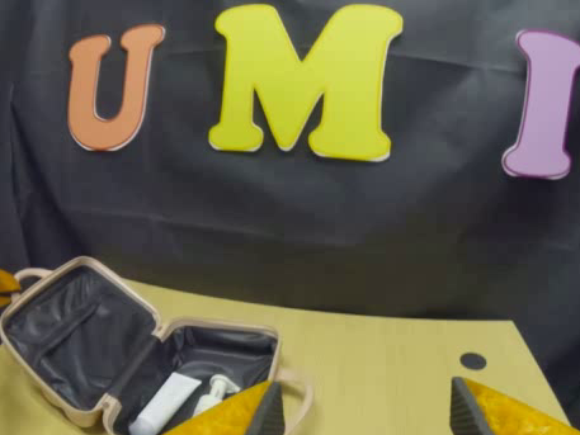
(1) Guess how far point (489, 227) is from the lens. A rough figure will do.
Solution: 0.76 m
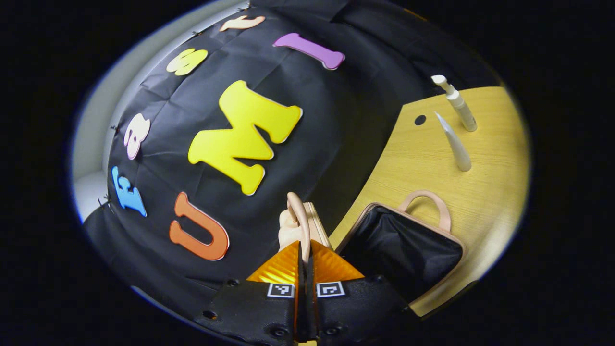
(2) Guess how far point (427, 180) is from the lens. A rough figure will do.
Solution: 0.31 m
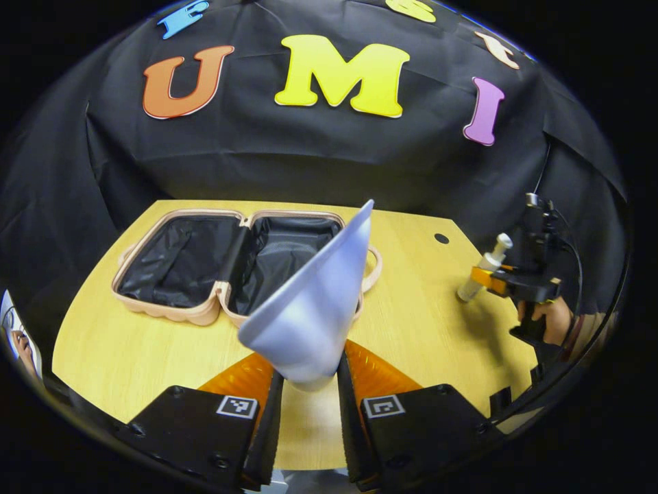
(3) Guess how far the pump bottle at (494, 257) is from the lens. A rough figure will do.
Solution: 0.33 m
